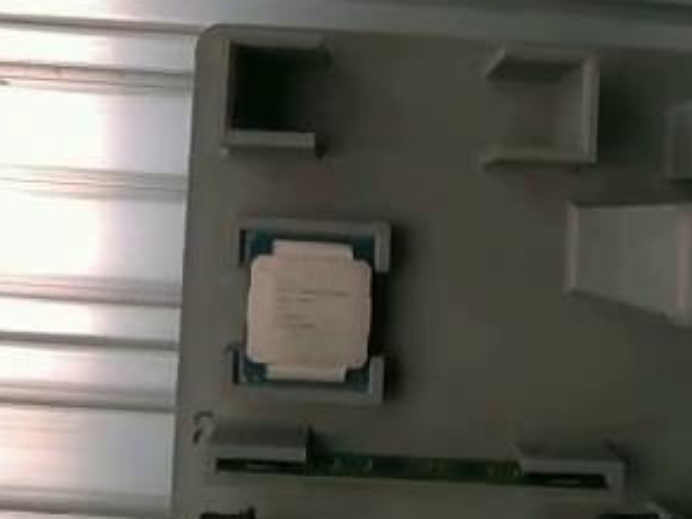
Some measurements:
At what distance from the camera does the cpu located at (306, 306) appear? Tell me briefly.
That's 0.332 m.
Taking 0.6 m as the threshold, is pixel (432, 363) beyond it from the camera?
nope
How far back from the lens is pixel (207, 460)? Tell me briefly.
Pixel (207, 460) sits about 0.328 m away.
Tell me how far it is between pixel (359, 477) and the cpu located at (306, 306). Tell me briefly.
Roughly 0.065 m.
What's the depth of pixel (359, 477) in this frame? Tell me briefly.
Approximately 0.344 m.
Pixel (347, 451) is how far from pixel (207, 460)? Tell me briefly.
0.053 m
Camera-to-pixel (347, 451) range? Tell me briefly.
I'd estimate 0.350 m.
